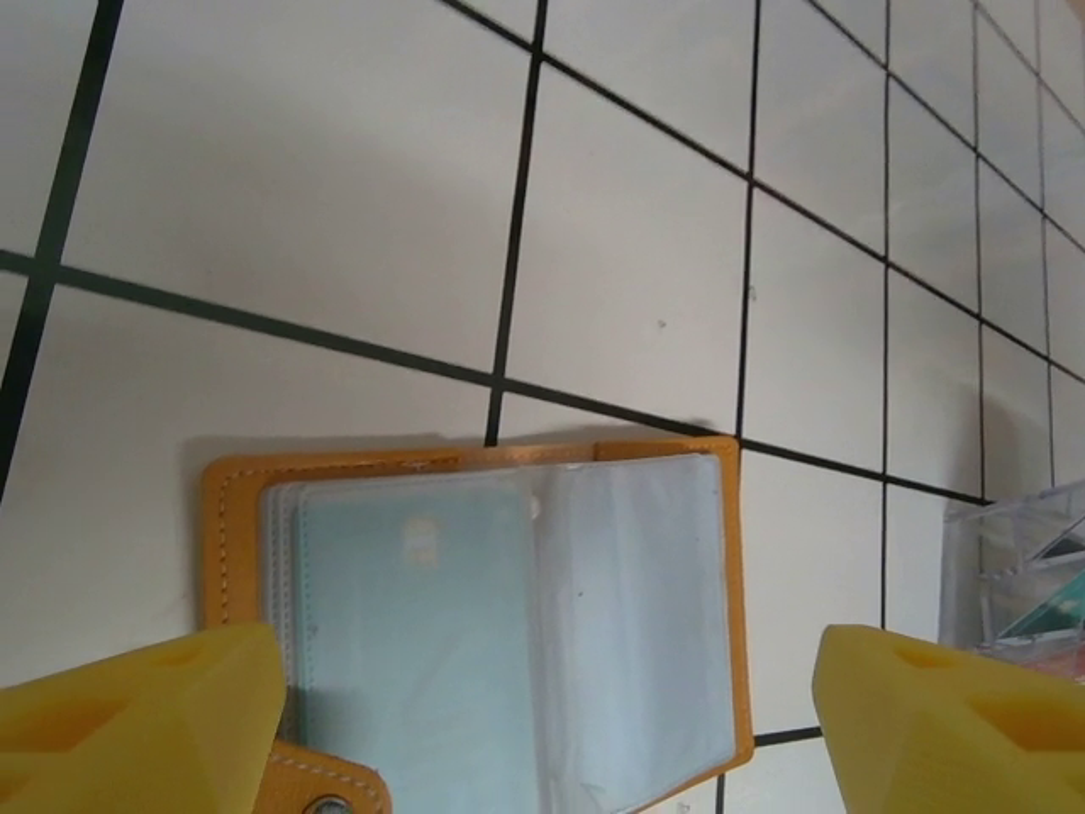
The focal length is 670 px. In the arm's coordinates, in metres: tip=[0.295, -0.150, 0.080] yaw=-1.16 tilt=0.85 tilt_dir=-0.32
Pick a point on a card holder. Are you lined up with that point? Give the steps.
Card holder: pixel (255, 492)
Spot straight below the gripper: (367, 602)
Error right in the picture ≈ -0.024 m
Error up in the picture ≈ 0.023 m
Picture right, in the arm's axes = (cos(yaw), sin(yaw)) = (cos(-1.16), sin(-1.16)) = (0.399, -0.917)
Picture up, in the arm's axes = (-sin(yaw), cos(yaw)) = (0.917, 0.399)
Move = error right × picture right + error up × picture up = -0.024 × (0.399, -0.917) + 0.023 × (0.917, 0.399) = (0.012, 0.031) m
Target = tip + move = (0.295, -0.150) + (0.012, 0.031) = (0.307, -0.119) m
Length of the move = √(0.012² + 0.031²) = 0.033 m
Lined up (within 0.02 m)? 0.033 ≥ 0.02, so no
